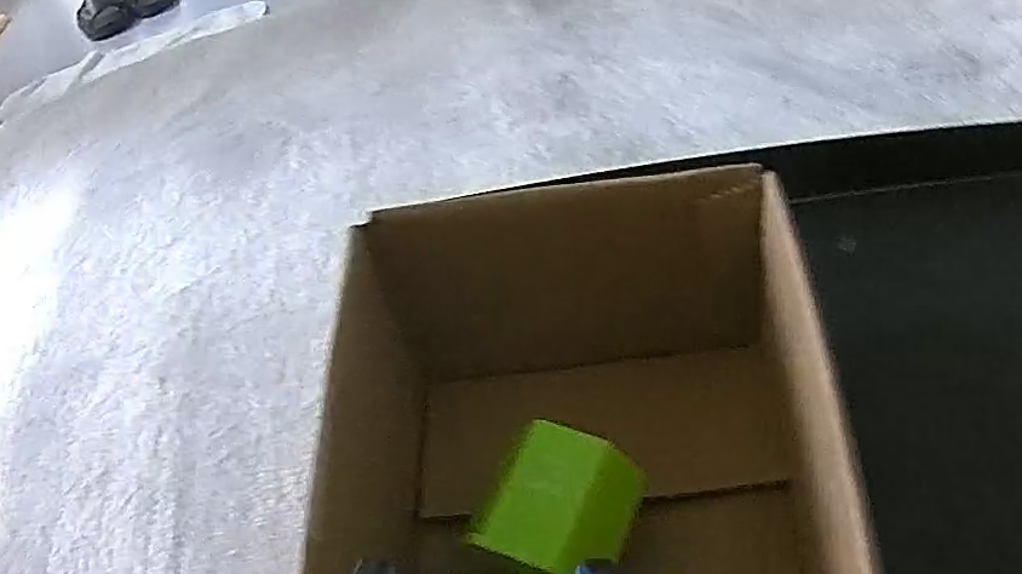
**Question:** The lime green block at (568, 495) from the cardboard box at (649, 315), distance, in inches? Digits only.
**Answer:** 3.6

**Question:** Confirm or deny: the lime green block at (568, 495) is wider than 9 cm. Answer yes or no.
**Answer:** no

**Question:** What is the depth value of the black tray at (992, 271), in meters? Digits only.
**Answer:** 0.352

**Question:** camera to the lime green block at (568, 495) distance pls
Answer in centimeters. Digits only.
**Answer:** 27.8

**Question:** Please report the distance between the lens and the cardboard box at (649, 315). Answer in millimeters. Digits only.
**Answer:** 338

